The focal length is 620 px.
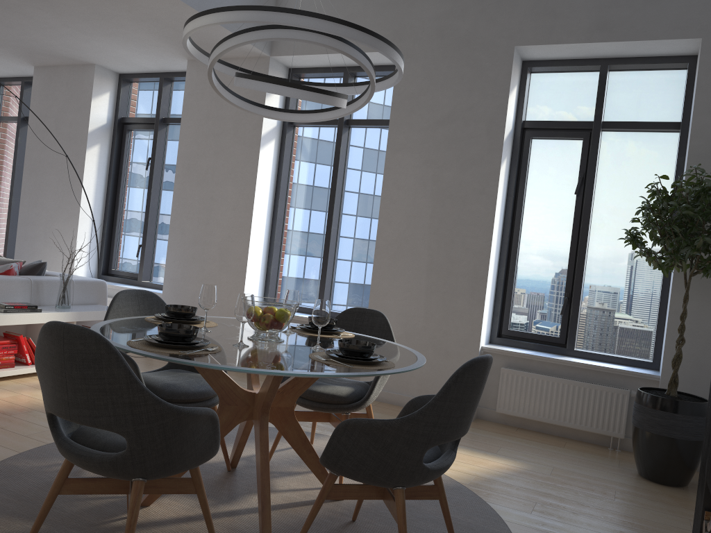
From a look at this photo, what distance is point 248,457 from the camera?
3479 millimetres

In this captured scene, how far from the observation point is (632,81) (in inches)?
194

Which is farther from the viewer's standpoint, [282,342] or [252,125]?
[252,125]

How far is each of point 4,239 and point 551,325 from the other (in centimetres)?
693

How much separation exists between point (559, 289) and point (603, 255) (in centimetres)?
44

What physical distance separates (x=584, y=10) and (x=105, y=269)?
222 inches

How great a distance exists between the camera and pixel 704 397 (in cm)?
424

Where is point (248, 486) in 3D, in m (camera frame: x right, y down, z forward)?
(-0.53, 1.09, 3.06)

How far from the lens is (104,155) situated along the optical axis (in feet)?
23.2

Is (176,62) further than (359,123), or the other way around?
(176,62)

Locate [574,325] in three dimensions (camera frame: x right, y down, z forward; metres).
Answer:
(1.75, 0.47, 4.93)

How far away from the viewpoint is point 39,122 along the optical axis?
717cm

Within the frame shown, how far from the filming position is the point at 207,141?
6122 mm

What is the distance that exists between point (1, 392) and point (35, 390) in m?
0.22

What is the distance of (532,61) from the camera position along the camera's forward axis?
202 inches

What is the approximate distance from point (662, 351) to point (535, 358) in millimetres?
902

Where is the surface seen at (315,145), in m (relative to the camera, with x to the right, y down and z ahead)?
(-0.40, -1.21, 6.14)

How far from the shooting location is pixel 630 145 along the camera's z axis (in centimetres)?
492

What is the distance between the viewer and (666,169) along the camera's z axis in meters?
4.80

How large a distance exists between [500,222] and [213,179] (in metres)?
2.82

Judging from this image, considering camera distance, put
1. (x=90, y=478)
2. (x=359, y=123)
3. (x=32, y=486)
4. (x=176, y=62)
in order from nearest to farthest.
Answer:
1. (x=90, y=478)
2. (x=32, y=486)
3. (x=359, y=123)
4. (x=176, y=62)

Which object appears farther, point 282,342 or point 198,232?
point 198,232

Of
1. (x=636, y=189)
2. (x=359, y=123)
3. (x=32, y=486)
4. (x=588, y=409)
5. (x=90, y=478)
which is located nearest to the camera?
(x=90, y=478)
